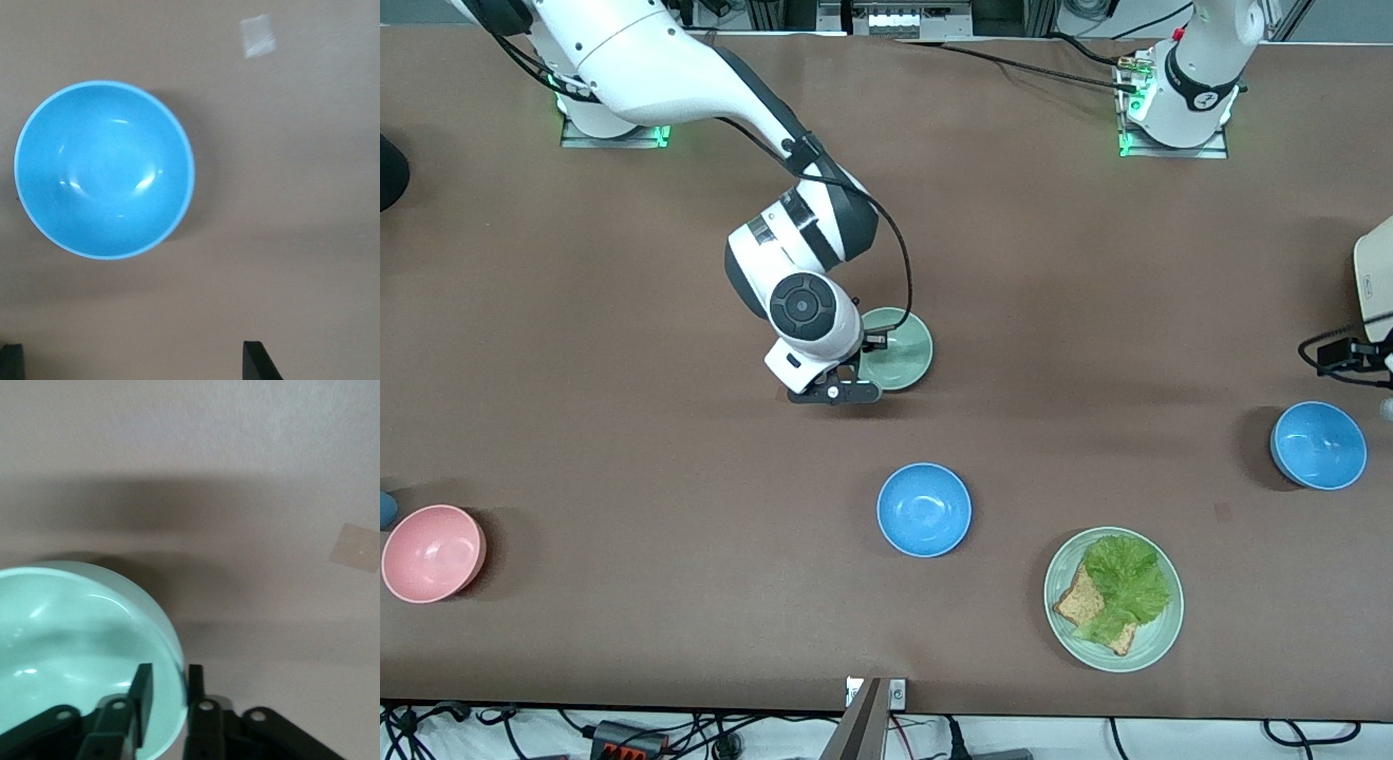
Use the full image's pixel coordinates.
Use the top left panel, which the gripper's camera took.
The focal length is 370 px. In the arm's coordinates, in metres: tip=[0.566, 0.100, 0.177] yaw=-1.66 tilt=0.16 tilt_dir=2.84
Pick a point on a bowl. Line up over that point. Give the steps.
Bowl: pixel (105, 170)
Going straight down, the gripper lands at: (150, 250)
Error right in the picture ≈ -0.040 m
Error up in the picture ≈ 0.058 m
Picture right, in the arm's axes = (cos(yaw), sin(yaw)) = (cos(-1.66), sin(-1.66)) = (-0.089, -0.996)
Picture up, in the arm's axes = (-sin(yaw), cos(yaw)) = (0.996, -0.089)
Move = error right × picture right + error up × picture up = -0.040 × (-0.089, -0.996) + 0.058 × (0.996, -0.089) = (0.061, 0.035) m
Target = tip + move = (0.566, 0.100) + (0.061, 0.035) = (0.627, 0.135) m
Distance to move = √(0.061² + 0.035²) = 0.070 m
Lined up to begin with (within 0.02 m)? 0.070 ≥ 0.02, so no
